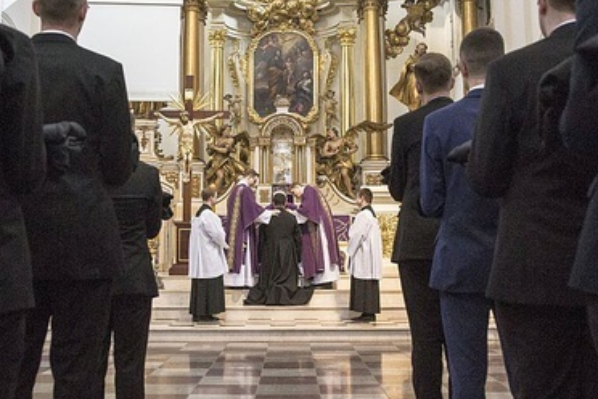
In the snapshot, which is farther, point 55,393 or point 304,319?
point 304,319

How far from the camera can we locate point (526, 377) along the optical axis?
227cm

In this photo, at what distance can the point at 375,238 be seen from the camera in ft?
34.3

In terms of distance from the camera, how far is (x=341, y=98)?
1943 centimetres

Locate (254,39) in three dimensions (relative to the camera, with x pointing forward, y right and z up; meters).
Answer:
(19.76, -1.02, 3.69)

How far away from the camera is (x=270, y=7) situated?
63.3ft

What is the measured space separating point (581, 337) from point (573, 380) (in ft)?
0.37

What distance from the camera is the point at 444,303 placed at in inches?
122

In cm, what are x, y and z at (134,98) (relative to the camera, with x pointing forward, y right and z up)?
(1498, -289, 176)

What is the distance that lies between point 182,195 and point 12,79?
12.4 meters

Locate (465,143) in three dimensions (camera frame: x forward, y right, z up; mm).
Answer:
(2891, 551, 186)

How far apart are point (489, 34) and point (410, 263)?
113 cm

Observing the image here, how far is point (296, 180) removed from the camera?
59.8ft

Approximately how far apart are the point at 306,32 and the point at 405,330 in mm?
10762

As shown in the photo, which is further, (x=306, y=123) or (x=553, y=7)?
(x=306, y=123)

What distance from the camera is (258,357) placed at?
8.08 meters

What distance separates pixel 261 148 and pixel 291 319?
27.0ft

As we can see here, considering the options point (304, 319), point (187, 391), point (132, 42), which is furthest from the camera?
point (132, 42)

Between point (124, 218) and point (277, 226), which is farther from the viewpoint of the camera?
point (277, 226)

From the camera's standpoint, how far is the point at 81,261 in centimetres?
252

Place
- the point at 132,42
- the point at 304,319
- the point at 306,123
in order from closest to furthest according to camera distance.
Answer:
the point at 304,319 → the point at 132,42 → the point at 306,123

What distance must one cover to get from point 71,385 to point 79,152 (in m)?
0.72

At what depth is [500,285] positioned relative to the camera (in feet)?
7.57
